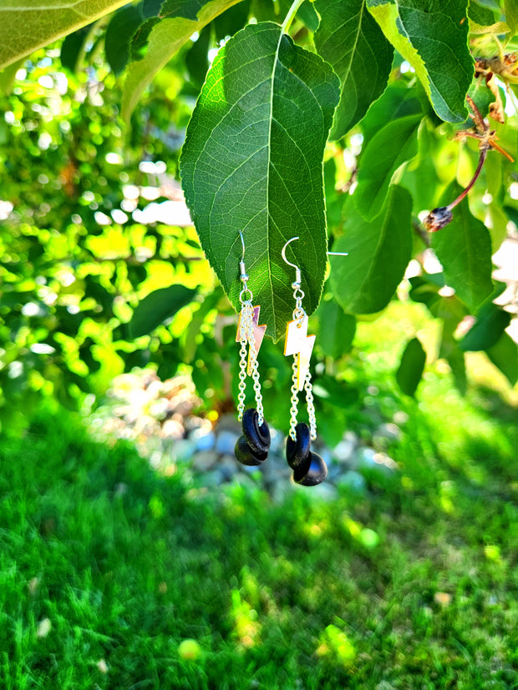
**Give me the range from the camera to the dangle earring at (300, 380).**
28.1 cm.

**Can you tell how far the gold lightning bolt charm at (299, 347) is from the camera?**
26.8 cm.

**Compare the depth of the pair of earrings at (300, 381) and the large green leaf at (261, 168). Which is farther?**
The pair of earrings.

**Is the point at (373, 169) nearer to the point the photo was taken from than the point at (231, 126)?**
No.

**How far does the point at (336, 262) lie from the point of view of this shot?**
32.6 cm.

**what depth is the point at (216, 247) at**
23.9 cm.

